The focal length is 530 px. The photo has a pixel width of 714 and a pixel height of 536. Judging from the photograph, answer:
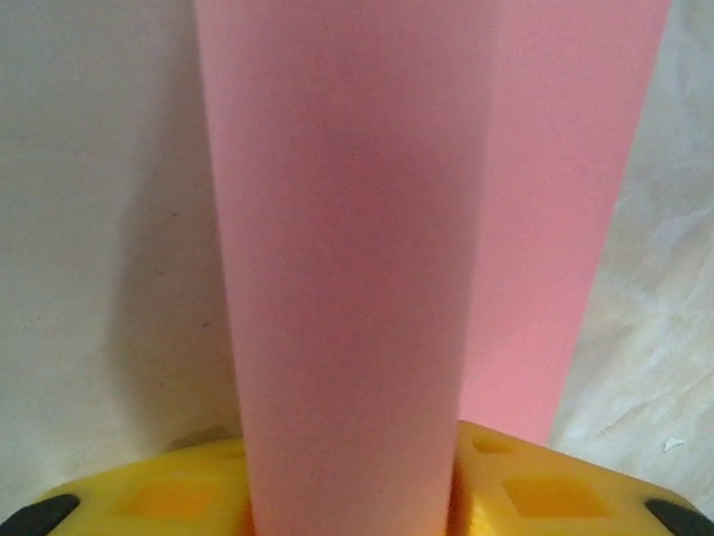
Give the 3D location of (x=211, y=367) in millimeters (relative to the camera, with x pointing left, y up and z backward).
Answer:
(21, -14, -75)

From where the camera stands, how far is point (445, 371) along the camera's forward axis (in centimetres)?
6.1

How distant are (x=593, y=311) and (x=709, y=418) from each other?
0.392 feet

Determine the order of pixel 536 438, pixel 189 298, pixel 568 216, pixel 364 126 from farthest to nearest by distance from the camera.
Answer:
1. pixel 536 438
2. pixel 568 216
3. pixel 189 298
4. pixel 364 126

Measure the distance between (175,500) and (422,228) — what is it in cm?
5.1

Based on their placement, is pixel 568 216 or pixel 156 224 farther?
pixel 568 216

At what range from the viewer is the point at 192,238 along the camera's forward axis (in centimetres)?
6.4

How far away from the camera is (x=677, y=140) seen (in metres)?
0.107

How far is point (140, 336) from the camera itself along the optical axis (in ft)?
0.220

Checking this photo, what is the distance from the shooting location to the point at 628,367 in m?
0.143

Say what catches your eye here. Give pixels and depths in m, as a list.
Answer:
- sheet [343,236]: 0.051 m

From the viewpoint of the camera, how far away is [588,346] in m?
0.127

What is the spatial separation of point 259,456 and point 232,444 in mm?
18

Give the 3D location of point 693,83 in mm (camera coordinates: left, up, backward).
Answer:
(-66, 36, -101)

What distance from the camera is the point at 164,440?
0.076m

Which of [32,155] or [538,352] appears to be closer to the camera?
[32,155]

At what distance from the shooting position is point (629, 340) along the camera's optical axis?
136 mm
